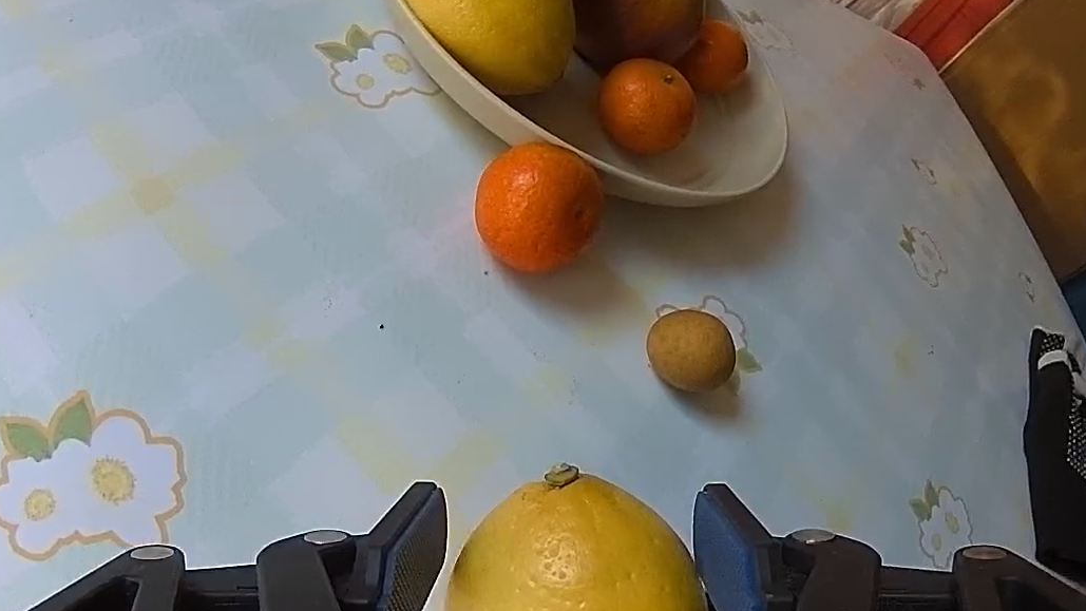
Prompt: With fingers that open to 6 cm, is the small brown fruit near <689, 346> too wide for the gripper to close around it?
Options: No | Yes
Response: No

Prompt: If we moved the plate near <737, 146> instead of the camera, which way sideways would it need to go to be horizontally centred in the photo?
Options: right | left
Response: left

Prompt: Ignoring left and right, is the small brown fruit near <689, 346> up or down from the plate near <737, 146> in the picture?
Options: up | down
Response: down

